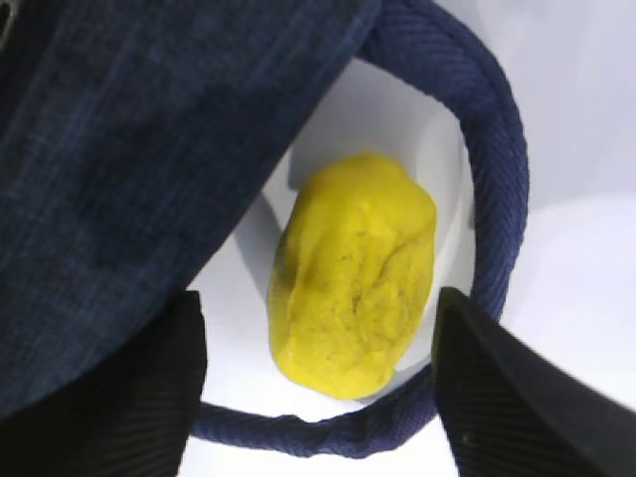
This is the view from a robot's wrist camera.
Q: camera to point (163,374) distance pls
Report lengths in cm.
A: Roughly 9 centimeters
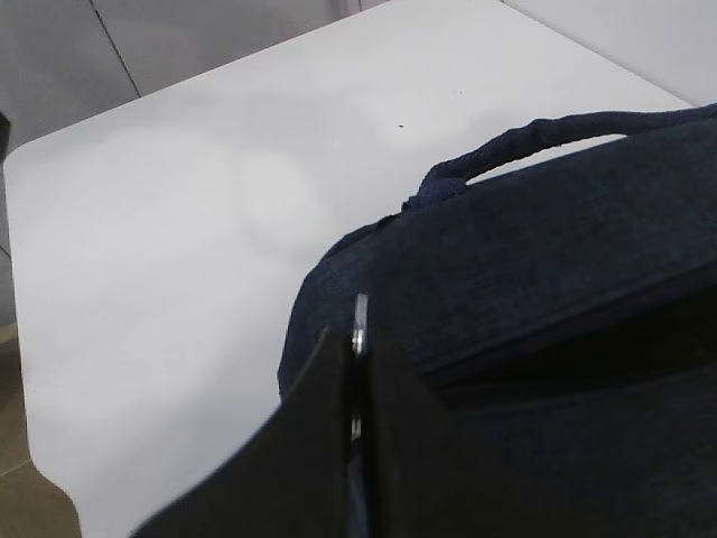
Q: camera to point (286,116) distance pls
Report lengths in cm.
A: Roughly 61 centimeters
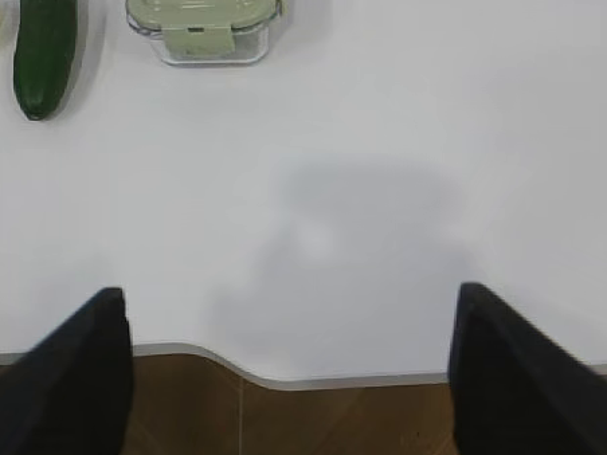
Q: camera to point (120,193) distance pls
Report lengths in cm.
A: Roughly 41 centimeters
